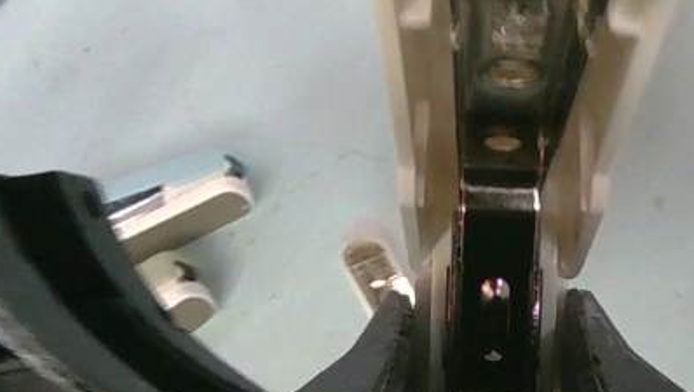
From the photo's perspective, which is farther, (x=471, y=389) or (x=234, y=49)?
(x=234, y=49)

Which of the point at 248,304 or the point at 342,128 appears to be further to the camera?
the point at 342,128

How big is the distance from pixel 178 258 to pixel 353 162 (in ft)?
0.345

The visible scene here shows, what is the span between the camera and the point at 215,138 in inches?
19.16

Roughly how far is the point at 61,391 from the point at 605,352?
0.295 feet

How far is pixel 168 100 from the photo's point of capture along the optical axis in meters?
0.523

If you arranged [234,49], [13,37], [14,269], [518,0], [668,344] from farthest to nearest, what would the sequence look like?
1. [13,37]
2. [234,49]
3. [668,344]
4. [14,269]
5. [518,0]

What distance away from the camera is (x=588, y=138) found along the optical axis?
9.4cm

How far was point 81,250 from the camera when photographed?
0.174 meters

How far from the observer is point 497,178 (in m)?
0.108

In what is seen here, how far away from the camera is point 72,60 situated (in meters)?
0.587

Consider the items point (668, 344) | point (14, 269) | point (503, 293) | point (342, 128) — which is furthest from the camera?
point (342, 128)

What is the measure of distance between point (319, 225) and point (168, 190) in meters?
0.087

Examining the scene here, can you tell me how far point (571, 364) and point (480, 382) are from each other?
0.052 feet

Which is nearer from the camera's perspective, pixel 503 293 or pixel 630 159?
pixel 503 293

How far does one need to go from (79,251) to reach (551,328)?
0.349 ft

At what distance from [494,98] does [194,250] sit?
367 millimetres

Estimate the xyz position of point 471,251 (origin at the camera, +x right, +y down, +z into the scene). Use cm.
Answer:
(1.9, 0.8, 11.1)

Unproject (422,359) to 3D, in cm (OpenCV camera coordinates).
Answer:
(1.2, 2.5, 11.6)

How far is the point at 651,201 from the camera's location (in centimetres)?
34.1

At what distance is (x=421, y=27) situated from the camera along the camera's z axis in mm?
82

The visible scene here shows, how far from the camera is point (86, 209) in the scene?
0.600ft

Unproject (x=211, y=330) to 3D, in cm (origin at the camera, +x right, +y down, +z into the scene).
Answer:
(-6.8, 7.1, 41.4)
